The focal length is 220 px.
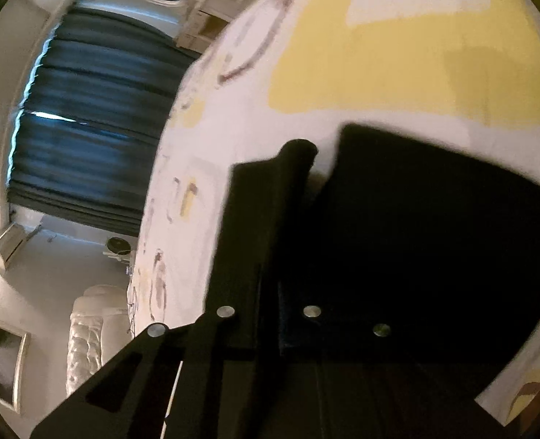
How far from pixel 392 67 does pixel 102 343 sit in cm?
188.5

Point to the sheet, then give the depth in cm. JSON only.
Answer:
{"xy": [379, 49], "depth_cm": 10.0}

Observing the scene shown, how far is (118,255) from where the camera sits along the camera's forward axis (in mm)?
2241

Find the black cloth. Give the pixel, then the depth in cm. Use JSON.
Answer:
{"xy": [287, 180], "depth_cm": 12.0}

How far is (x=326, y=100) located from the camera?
135mm

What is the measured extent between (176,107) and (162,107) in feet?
5.802

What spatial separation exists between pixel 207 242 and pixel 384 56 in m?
0.250

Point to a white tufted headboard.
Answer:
(88, 332)

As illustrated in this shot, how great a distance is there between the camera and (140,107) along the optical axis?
7.281 ft

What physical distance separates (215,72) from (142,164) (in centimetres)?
258.0

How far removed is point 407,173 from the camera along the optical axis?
8.6 centimetres

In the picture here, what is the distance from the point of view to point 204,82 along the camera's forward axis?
52.7 centimetres

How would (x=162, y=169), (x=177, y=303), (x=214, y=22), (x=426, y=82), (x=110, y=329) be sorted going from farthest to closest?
1. (x=214, y=22)
2. (x=110, y=329)
3. (x=162, y=169)
4. (x=177, y=303)
5. (x=426, y=82)

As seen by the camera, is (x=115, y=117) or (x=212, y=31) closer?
(x=212, y=31)

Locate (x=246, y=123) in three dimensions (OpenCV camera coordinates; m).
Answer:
(-0.026, -0.105, 0.230)

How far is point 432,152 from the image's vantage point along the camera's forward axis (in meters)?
0.075

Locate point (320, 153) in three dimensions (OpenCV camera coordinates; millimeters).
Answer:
(31, -41, 132)

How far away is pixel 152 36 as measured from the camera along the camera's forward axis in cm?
185.4

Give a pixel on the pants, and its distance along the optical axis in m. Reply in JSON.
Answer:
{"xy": [433, 223], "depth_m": 0.073}

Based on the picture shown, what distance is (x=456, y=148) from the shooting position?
2.57 inches

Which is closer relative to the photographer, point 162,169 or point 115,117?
point 162,169
